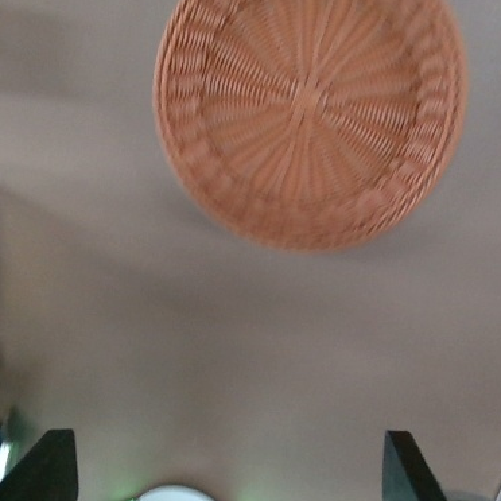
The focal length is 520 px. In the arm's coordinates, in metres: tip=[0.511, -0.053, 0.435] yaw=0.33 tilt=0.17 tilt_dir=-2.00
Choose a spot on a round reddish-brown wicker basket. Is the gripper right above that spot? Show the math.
Round reddish-brown wicker basket: pixel (310, 96)
Going straight down, the gripper lands at: (304, 209)
Error right in the image ≈ 0.006 m
Error up in the image ≈ 0.116 m
Image right, in the arm's axes = (cos(yaw), sin(yaw)) = (cos(0.33), sin(0.33)) = (0.946, 0.324)
Image up, in the arm's axes = (-sin(yaw), cos(yaw)) = (-0.324, 0.946)
Move = error right * image right + error up * image up = 0.006 * (0.946, 0.324) + 0.116 * (-0.324, 0.946) = (-0.032, 0.112) m
Target = tip + move = (0.511, -0.053) + (-0.032, 0.112) = (0.479, 0.059) m
Length of the move = sqrt((-0.032)^2 + 0.112^2) = 0.116 m
Lined up (within 0.02 m)? 0.116 >= 0.02, so no
